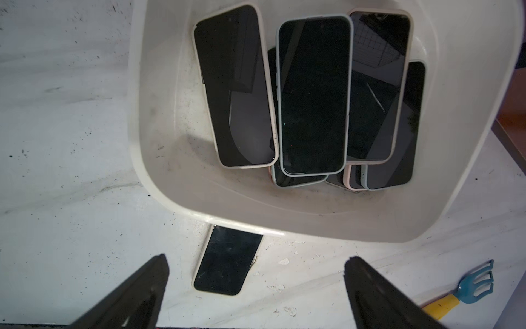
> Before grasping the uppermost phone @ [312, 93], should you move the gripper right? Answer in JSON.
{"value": true}
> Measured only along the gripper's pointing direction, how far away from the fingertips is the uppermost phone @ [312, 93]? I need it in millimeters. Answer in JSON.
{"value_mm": 138}
